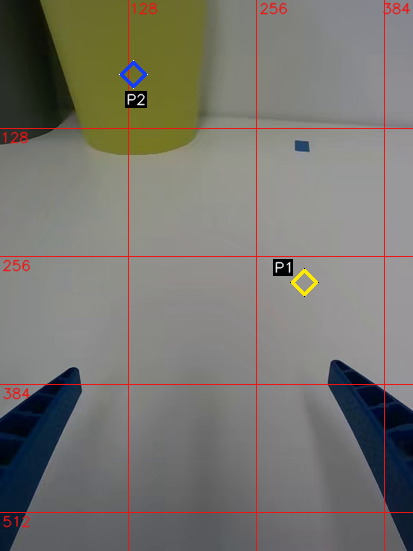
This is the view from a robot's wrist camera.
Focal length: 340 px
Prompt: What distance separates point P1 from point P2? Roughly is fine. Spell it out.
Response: eleven inches

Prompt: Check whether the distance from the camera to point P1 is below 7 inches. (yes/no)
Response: no

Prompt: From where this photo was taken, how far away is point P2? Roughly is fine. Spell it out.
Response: fourteen inches

